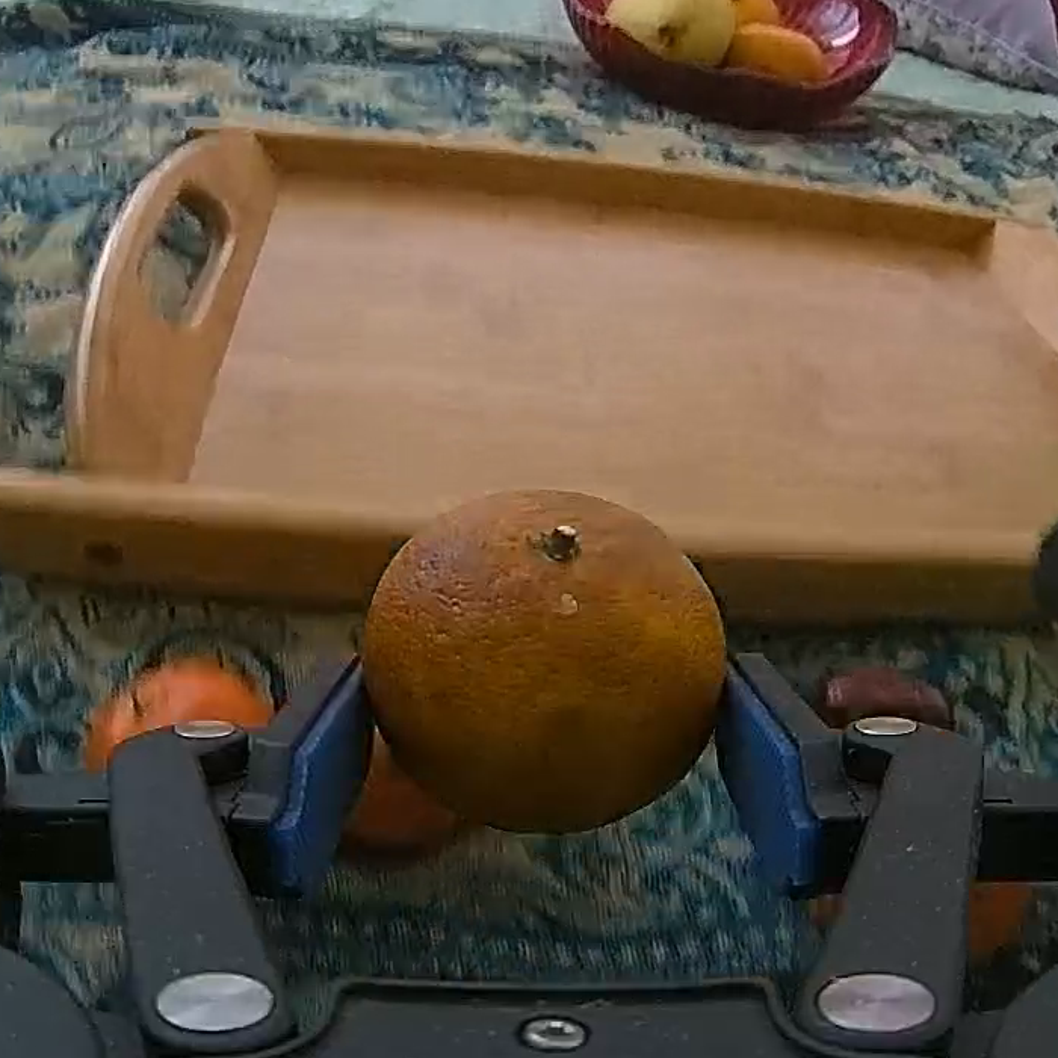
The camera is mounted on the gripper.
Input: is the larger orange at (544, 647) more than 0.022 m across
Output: yes
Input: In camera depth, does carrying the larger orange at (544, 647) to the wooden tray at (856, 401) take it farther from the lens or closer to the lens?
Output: farther
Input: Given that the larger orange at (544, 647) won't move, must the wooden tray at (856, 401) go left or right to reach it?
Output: left
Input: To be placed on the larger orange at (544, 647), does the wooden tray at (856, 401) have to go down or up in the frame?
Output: down
